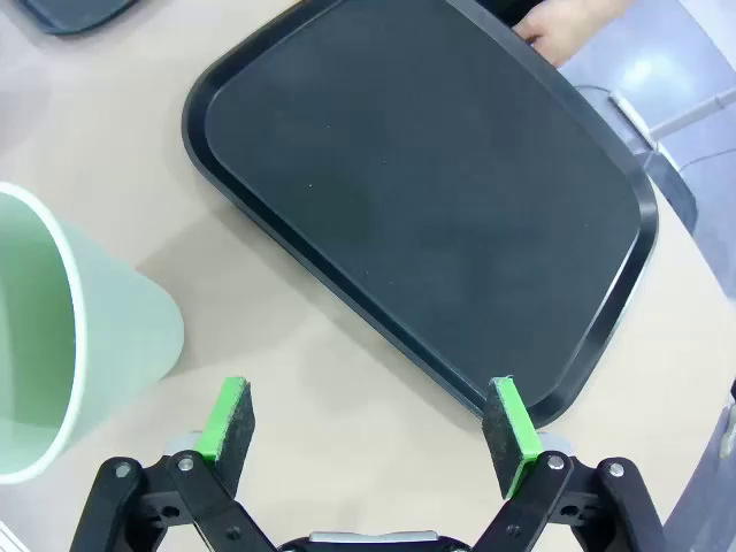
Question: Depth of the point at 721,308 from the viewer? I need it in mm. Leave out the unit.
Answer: 341

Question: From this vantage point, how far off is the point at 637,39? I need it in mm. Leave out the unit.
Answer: 1560

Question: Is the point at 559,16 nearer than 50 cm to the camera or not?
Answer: Yes

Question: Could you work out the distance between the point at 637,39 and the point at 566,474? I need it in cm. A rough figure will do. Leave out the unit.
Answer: 240

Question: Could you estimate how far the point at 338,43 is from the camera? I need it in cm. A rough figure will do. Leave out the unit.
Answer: 27

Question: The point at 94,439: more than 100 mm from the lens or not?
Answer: Yes

